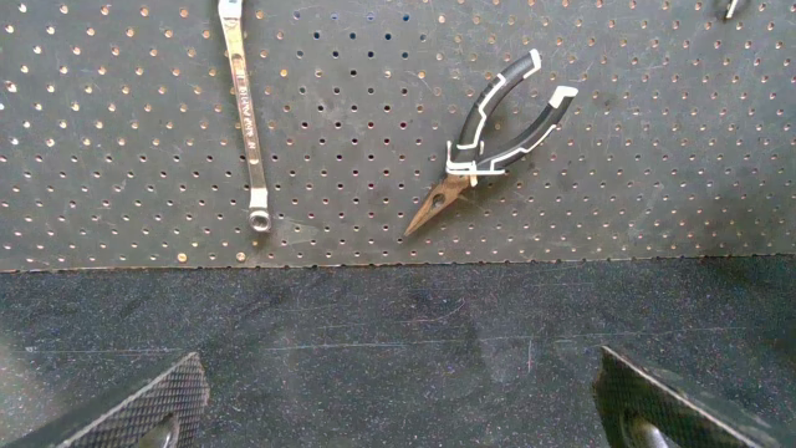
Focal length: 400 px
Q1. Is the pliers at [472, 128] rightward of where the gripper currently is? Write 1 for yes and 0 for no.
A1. 1

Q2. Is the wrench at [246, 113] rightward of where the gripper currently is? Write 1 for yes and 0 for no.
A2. 0

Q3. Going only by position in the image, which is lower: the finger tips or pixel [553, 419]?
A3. pixel [553, 419]

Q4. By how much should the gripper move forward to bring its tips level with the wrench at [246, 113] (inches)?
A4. 8.8 inches

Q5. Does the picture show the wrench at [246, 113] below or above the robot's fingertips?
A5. above

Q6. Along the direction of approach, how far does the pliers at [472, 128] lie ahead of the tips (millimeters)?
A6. 233 millimeters

